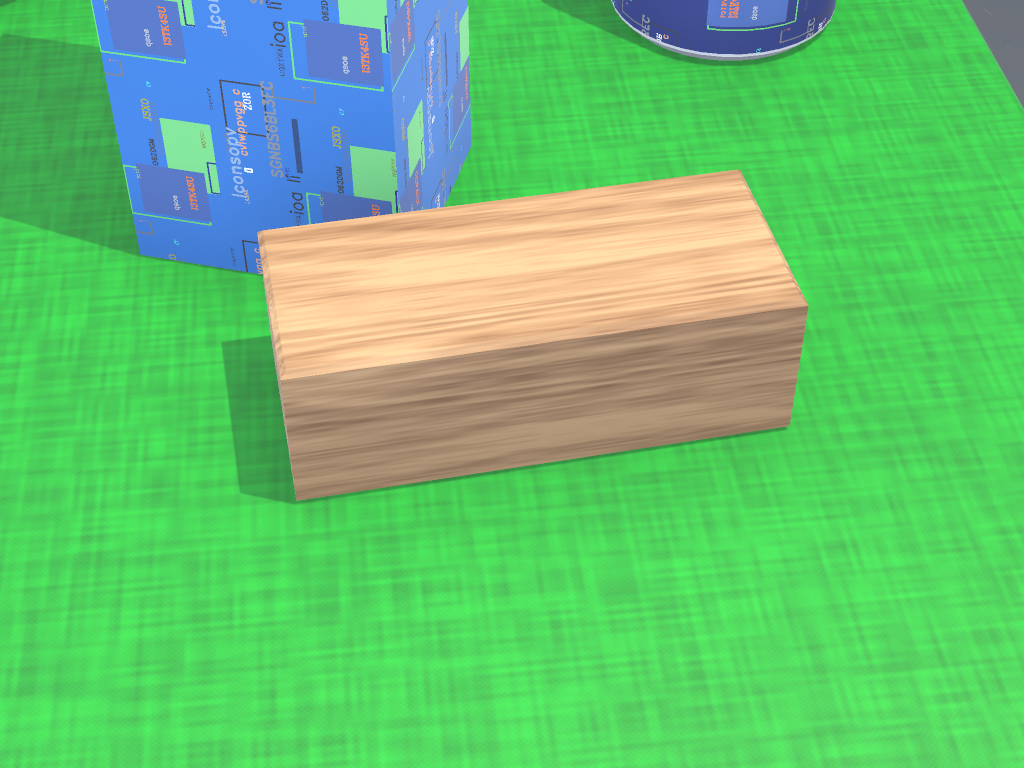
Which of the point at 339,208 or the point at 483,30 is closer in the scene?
the point at 339,208

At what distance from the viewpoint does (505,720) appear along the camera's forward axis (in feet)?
1.184

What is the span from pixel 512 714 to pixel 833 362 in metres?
0.137

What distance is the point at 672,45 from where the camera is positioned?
540 mm

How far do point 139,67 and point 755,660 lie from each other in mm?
209

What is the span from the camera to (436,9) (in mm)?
442

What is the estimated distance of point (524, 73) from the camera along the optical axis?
53.7 cm

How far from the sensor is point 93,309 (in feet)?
1.497

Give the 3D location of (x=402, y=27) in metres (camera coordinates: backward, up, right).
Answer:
(-0.413, 0.086, -0.027)

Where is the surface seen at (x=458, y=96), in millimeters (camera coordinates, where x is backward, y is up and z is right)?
(-482, 81, -15)

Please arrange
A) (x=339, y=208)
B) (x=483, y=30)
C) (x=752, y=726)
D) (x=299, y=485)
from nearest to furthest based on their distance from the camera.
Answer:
(x=752, y=726) → (x=299, y=485) → (x=339, y=208) → (x=483, y=30)

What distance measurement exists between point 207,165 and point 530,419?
0.374 feet

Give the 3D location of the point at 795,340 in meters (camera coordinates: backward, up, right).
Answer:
(-0.402, 0.010, 0.067)

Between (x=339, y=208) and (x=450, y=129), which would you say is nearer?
(x=339, y=208)

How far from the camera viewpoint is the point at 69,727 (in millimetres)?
360

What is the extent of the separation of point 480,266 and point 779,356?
7.4 cm

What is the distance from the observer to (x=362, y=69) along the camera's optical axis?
411mm

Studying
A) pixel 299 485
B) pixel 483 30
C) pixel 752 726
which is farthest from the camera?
pixel 483 30

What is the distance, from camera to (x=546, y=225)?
414 millimetres

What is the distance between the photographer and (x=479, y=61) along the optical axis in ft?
1.779

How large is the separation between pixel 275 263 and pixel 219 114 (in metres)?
0.051

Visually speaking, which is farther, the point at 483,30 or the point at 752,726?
the point at 483,30

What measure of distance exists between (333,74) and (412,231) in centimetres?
4.3
